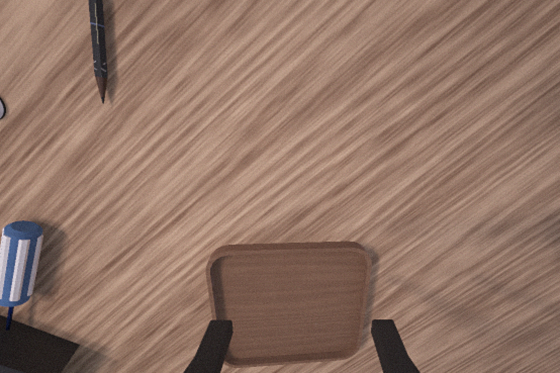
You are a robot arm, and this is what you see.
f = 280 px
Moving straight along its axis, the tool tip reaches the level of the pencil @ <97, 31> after 104 millimetres.
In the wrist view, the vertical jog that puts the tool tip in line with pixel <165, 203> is 18 millimetres up.
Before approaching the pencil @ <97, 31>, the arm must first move 124 millimetres left and 134 millimetres up.
